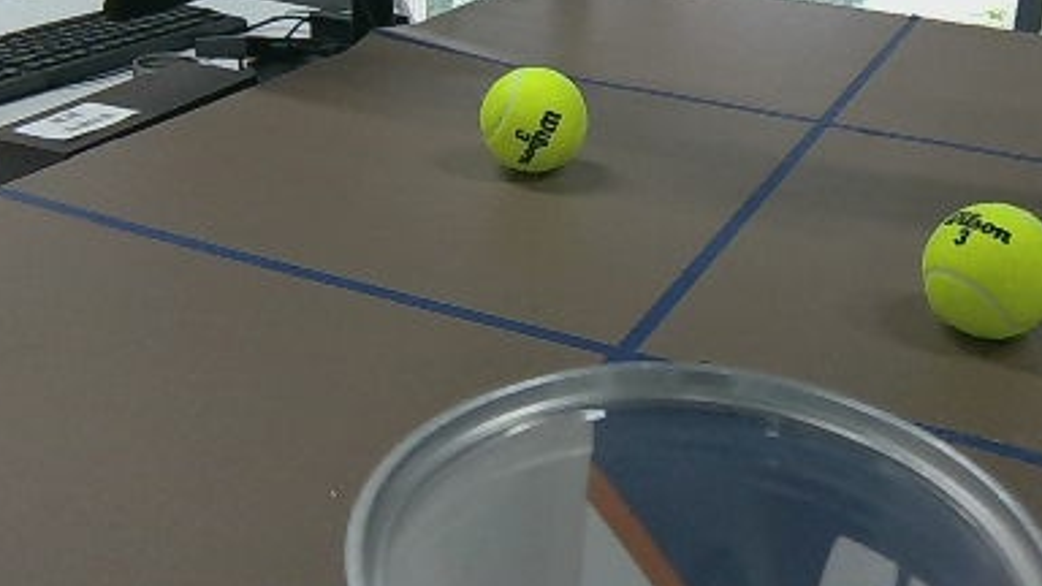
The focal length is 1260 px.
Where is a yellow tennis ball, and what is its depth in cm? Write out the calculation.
Location: (991, 259)
Opposite edges: (993, 204), (993, 337)
Size in pixels = 337 − 204 = 133 px
Actual size ≈ 6.5 cm
Depth = focal length × actual size / size in pixels = 1260 × 6.5 / 133 = 61.6 cm
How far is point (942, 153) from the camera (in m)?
0.903
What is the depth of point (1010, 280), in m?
0.609
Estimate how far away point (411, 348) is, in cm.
59.3
